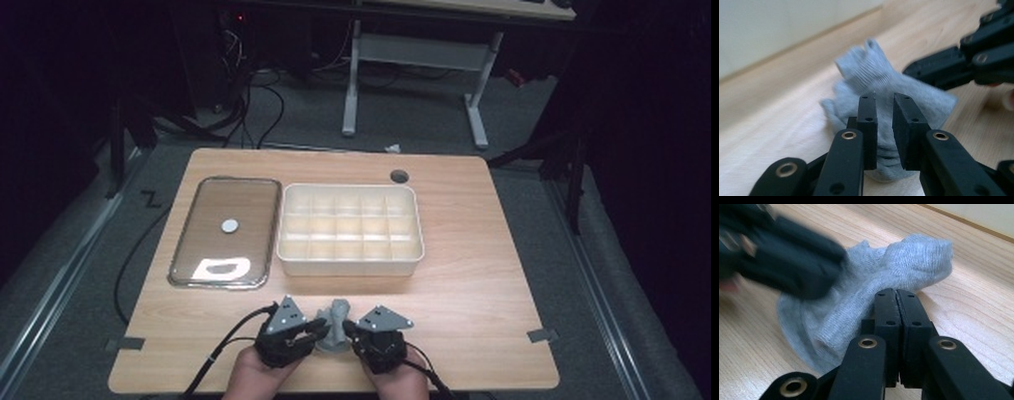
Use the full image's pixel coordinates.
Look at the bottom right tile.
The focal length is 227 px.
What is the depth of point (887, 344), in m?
0.074
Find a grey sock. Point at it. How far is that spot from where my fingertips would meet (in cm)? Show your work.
Where the fingertips would meet: at (893, 313), depth: about 11.2 cm
Grey sock: at (863, 294), depth: about 8.7 cm
Forward = object depth - fingertip depth = 8.7 - 11.2 = -2.5 cm
Right of the fingertips: about -1.3 cm
Down from the fingertips: about -0.9 cm
Total distance = sqrt(forward^2 + right^2 + down^2) = sqrt((-2.5)^2 + (-1.3)^2 + (-0.9)^2) = 3.0 cm
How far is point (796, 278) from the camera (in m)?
0.088
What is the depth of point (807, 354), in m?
0.105
